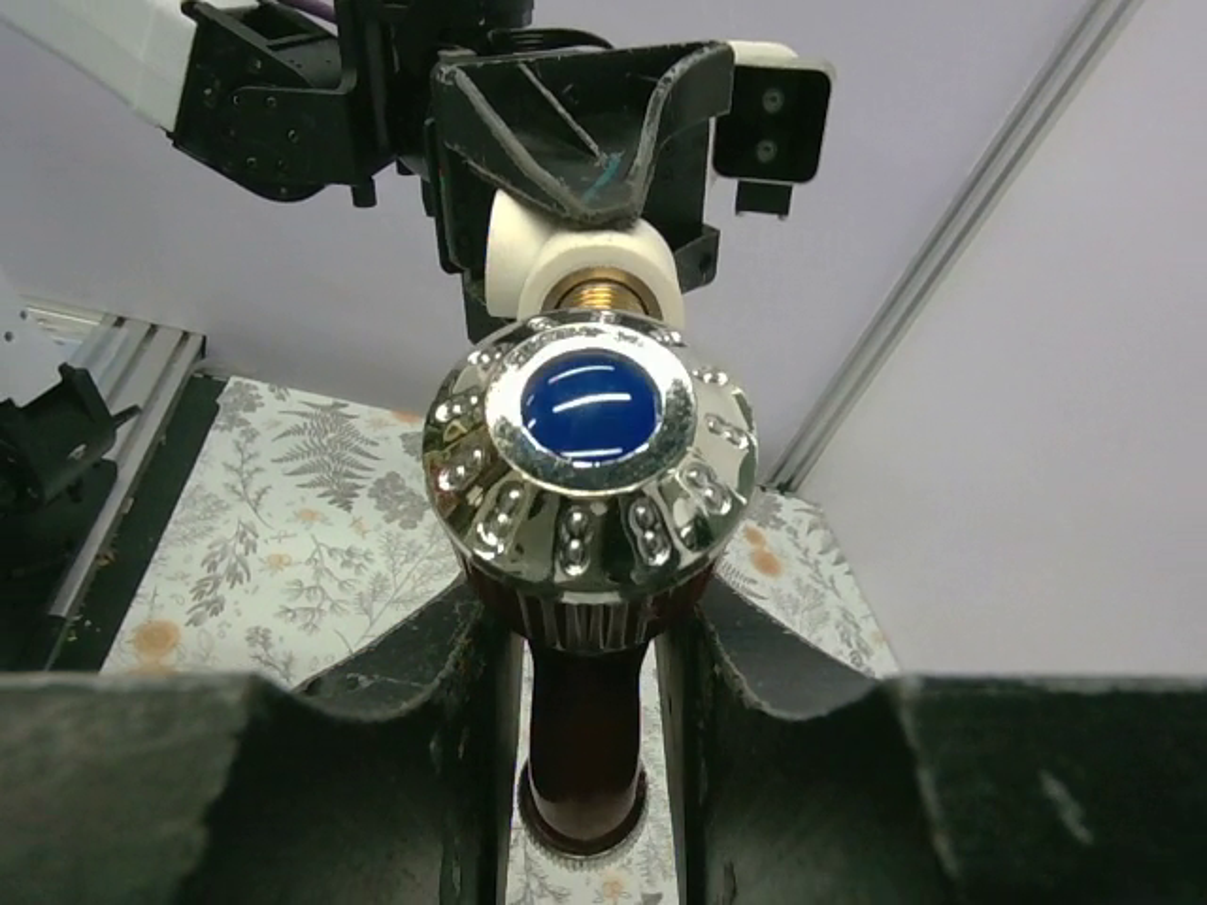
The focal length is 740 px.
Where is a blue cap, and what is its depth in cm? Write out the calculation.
Location: (593, 404)
Opposite edges: (521, 407), (659, 407)
Span in pixels = 659 - 521 = 138 px
True span ≈ 1.5 cm
Depth = focal length · true span / span in pixels = 740 · 1.5 / 138 = 8.0 cm
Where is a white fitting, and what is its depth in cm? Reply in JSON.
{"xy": [534, 253], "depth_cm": 17.5}
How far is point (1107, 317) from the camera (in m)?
0.630
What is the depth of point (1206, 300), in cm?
56.1
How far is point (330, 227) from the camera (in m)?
0.711
